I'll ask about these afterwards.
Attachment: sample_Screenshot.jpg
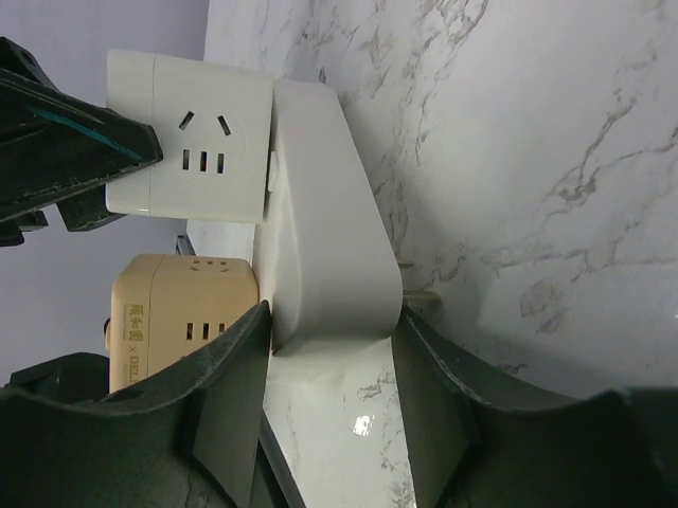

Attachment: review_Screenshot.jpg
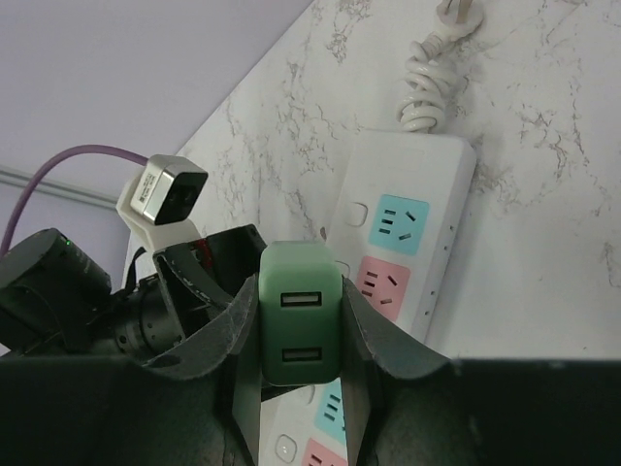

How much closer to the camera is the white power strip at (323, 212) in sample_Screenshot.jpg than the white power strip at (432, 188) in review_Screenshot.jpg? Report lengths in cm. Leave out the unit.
10.6
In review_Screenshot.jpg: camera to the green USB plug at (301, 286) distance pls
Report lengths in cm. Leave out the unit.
11.4
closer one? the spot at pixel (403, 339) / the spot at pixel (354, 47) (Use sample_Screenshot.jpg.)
spot at pixel (403, 339)
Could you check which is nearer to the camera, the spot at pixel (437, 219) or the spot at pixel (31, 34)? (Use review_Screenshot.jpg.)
spot at pixel (437, 219)
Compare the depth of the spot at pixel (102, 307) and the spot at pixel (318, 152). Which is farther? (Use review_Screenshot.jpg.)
spot at pixel (318, 152)
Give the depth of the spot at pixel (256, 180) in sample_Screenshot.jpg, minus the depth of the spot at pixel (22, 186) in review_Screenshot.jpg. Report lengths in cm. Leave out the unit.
-68.2
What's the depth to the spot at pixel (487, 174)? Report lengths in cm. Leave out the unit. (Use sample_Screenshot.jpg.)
12.1
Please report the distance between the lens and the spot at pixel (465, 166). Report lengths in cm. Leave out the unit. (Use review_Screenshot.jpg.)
23.7
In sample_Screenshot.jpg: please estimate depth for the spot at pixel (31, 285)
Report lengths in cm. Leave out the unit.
56.3
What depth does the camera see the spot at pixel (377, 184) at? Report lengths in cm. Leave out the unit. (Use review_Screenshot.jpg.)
26.9
